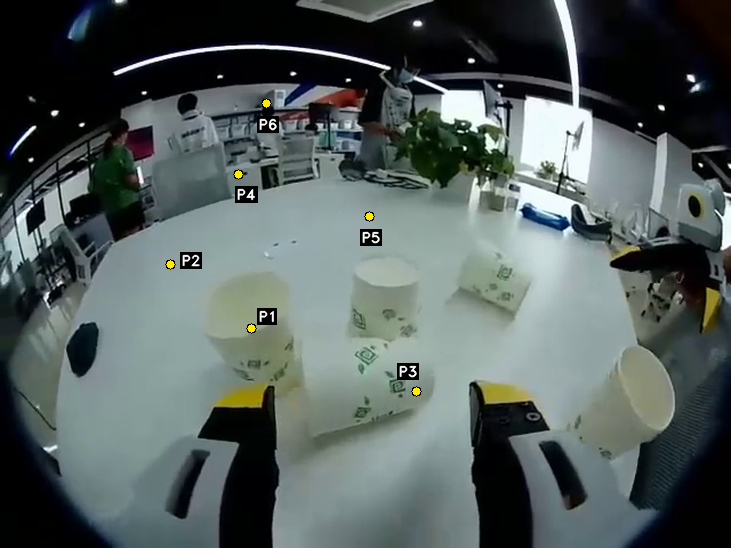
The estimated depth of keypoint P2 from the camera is 35.5 cm.
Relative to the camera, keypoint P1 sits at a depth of 13.2 cm.
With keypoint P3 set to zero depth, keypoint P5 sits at 42.1 cm.
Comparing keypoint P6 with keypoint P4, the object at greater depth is keypoint P6.
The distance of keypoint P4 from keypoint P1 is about 272.3 cm.
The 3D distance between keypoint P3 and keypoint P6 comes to 589.8 cm.
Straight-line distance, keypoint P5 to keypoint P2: 46.0 cm.
